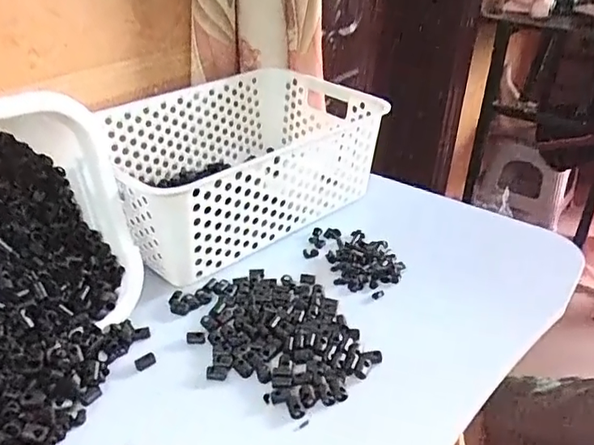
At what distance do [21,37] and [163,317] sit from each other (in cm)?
29.6

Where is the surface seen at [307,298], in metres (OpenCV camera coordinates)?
(0.009, 0.068, 0.486)

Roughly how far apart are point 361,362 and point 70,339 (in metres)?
0.222

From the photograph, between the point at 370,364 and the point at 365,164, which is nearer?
the point at 370,364

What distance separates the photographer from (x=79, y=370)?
0.396m

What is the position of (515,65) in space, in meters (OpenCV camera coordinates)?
(0.654, -0.472, 1.630)

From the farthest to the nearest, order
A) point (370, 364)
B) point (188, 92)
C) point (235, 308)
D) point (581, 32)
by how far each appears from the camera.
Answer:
point (581, 32) → point (188, 92) → point (235, 308) → point (370, 364)

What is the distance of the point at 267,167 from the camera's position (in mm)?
488

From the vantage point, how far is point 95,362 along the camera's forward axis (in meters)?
0.404

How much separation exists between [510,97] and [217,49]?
1.435 m

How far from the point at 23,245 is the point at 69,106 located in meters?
0.112

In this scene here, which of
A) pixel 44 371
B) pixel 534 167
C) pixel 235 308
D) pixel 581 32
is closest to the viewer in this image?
pixel 44 371

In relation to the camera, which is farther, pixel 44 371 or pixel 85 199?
pixel 85 199

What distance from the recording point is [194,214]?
0.460 metres

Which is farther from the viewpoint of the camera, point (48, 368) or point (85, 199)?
point (85, 199)

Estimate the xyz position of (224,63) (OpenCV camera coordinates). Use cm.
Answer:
(-9.0, -19.8, 67.7)

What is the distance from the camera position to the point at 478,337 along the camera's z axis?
1.558 ft

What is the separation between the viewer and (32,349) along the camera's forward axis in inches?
15.30

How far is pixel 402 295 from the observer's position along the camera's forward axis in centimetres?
50.9

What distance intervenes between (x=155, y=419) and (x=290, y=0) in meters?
0.499

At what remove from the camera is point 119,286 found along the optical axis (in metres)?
0.451

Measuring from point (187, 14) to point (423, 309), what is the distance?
42.7 cm

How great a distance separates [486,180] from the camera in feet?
6.281
